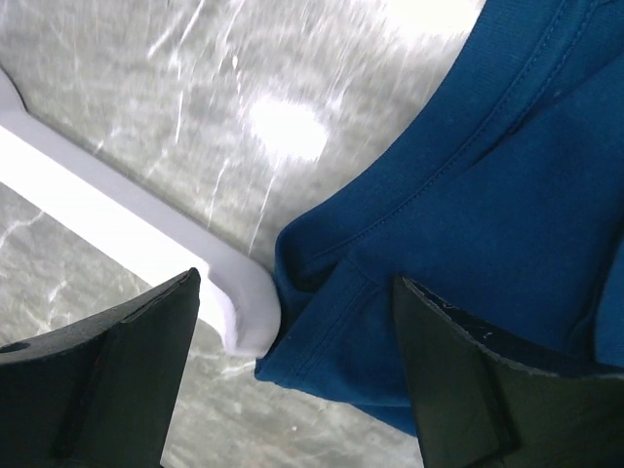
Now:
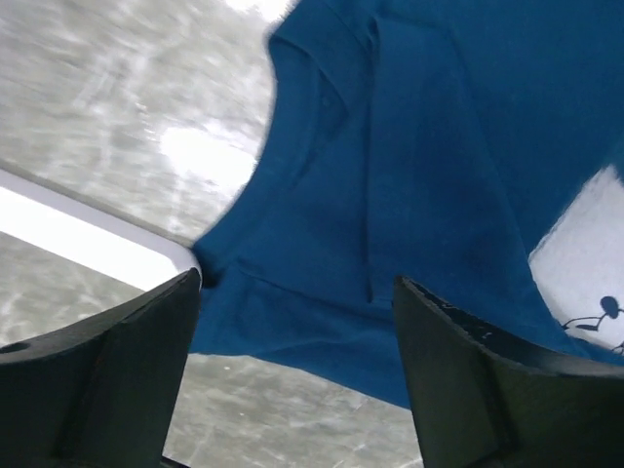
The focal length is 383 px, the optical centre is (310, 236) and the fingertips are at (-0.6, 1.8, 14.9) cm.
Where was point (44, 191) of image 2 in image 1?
[99, 167]
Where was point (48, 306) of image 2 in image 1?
[95, 303]
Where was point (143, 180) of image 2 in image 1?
[222, 170]
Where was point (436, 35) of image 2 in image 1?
out of view
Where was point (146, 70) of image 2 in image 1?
[250, 4]
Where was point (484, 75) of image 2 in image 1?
out of view
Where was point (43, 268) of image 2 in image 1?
[92, 259]
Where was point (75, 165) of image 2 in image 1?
[139, 137]
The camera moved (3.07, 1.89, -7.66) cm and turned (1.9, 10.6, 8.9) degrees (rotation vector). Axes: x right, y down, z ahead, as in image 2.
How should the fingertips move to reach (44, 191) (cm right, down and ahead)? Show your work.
In image 1: (99, 167)
Lens distortion: small
With the camera's turn undone = (99, 167) rotated by (-1.9, -10.6, -8.9) degrees = (-12, 215)
Parallax in x = -12 - 44 = -56 px
Pixels from centre = -12 - 310 = -322 px
Depth = (focal length · move right - pixels from centre · move ahead) / parallax = (383 · 3.07 - (-322) · (-7.66)) / (-56) = (1175.81 - 2466.52) / (-56) = -1290.71 / (-56) = 23.0 cm
Right of the camera ≈ -16.2 cm
Down from the camera ≈ -2.7 cm
Offset = (right, down, depth) - fingertips = (-16.2, -2.7, 23.0) - (-0.6, 1.8, 14.9) = (-15.6, -4.5, 8.1) cm
Between the fingers? no
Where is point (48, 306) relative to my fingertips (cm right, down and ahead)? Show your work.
In image 1: (95, 303)
Lens distortion: small
With the camera's turn undone = (95, 303) rotated by (-1.9, -10.6, -8.9) degrees = (4, 369)
Parallax in y = 369 - 306 = 63 px
Pixels from centre = 369 - 236 = 133 px
Depth = (focal length · move down - pixels from centre · move ahead) / parallax = (383 · 1.89 - 133 · (-7.66)) / 63 = (723.87 - (-1018.78)) / 63 = 1742.65 / 63 = 27.7 cm
Right of the camera ≈ -19.3 cm
Down from the camera ≈ 5.1 cm
Offset = (right, down, depth) - fingertips = (-19.3, 5.1, 27.7) - (-0.6, 1.8, 14.9) = (-18.7, 3.3, 12.8) cm
Between the fingers? no
